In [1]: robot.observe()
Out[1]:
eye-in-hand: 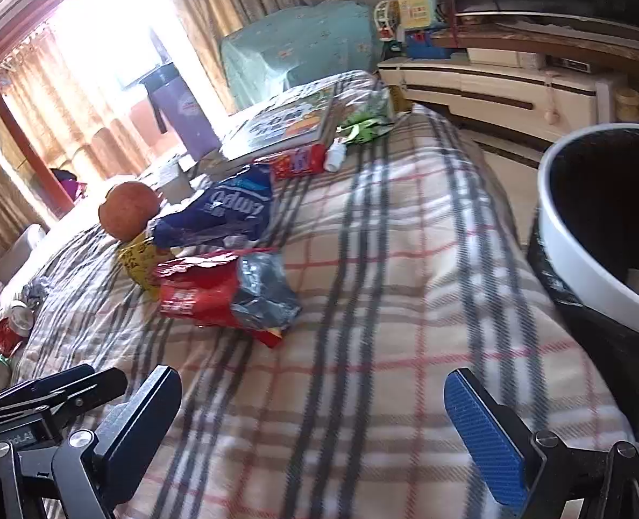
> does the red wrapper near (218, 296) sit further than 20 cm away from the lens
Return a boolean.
False
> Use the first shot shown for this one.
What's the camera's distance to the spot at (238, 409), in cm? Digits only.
15.6
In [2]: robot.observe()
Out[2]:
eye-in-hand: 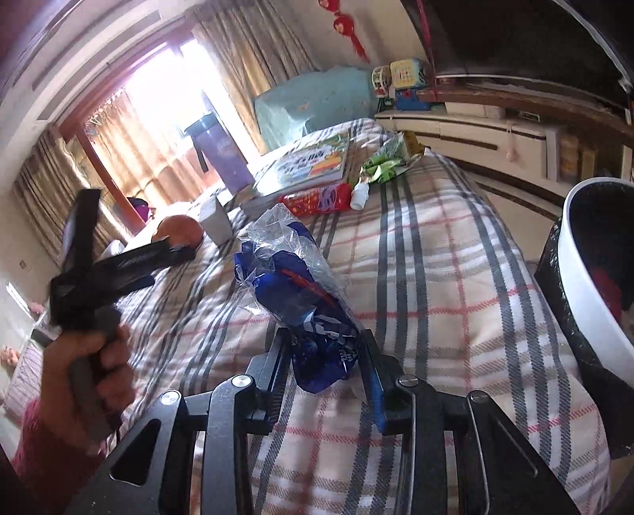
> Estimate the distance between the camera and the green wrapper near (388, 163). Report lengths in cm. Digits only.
23.3
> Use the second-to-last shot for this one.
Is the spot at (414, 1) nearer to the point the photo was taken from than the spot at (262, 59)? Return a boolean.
True
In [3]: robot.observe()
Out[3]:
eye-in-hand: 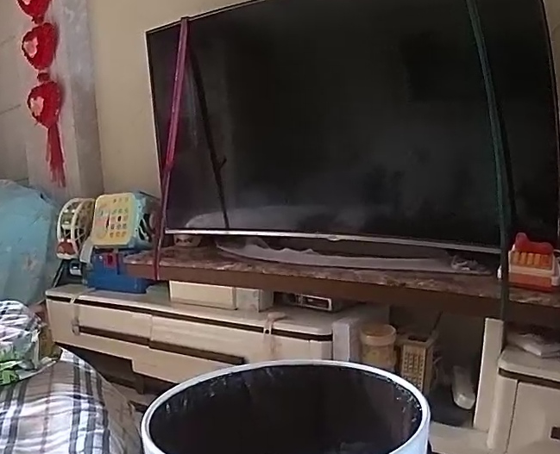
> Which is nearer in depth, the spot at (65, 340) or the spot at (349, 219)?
spot at (349, 219)
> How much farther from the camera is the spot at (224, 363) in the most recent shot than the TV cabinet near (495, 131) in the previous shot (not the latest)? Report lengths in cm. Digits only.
68.6
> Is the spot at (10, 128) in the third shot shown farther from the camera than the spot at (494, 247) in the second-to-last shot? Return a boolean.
True
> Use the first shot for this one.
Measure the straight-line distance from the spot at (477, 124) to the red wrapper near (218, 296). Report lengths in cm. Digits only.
137.5
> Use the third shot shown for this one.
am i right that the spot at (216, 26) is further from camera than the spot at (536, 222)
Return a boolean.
True
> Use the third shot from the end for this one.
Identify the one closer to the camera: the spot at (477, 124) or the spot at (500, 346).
spot at (500, 346)
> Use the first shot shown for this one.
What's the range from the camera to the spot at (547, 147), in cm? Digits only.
91.4
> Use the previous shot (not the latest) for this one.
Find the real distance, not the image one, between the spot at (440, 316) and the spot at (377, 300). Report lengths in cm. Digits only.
4.1
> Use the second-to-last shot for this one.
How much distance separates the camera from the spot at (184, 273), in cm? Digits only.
31.6
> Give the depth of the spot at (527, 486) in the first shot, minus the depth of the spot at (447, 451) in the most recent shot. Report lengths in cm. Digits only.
-103.3
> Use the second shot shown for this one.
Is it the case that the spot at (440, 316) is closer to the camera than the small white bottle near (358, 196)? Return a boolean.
True
